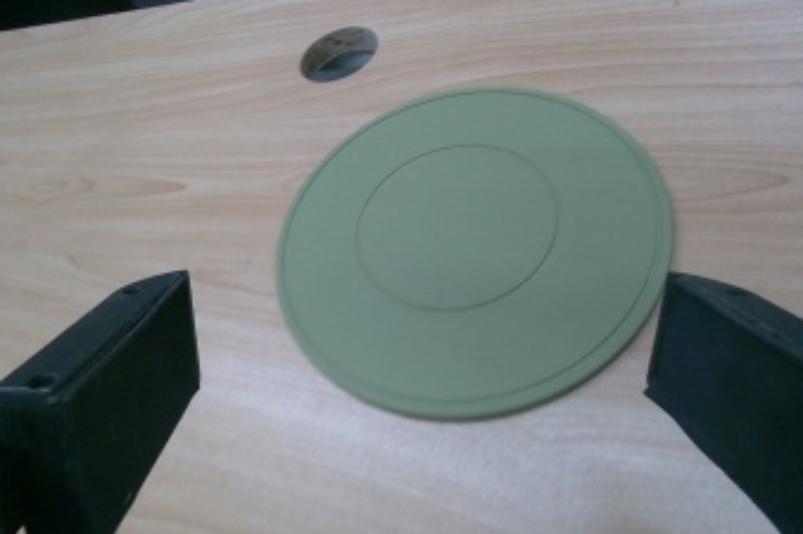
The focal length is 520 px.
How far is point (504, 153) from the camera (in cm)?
22.4
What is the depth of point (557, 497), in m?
0.155
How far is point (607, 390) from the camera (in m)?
0.166
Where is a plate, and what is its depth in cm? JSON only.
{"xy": [476, 250], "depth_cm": 20.2}
